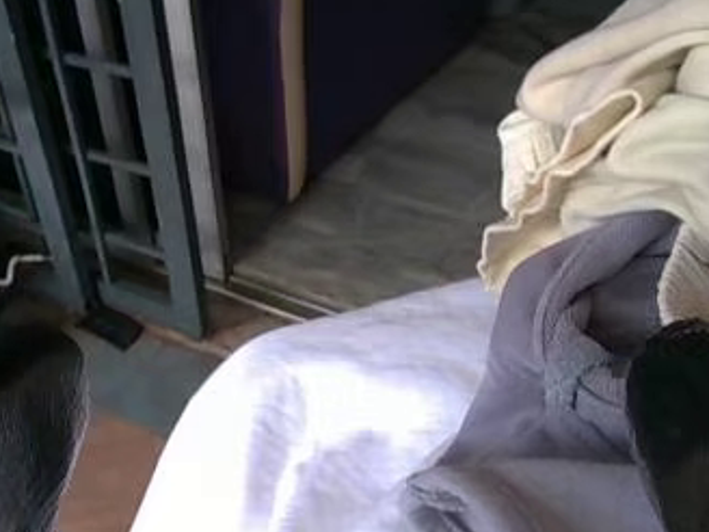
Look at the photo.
In this photo, does the spot at pixel (132,225) lie less than 60 centimeters from the point the shot was taken from? No
Depth to the spot at pixel (156,46), please. A rough figure will do. 100 centimeters
Does the spot at pixel (273,269) appear deeper in the image than the spot at pixel (686,109)? Yes
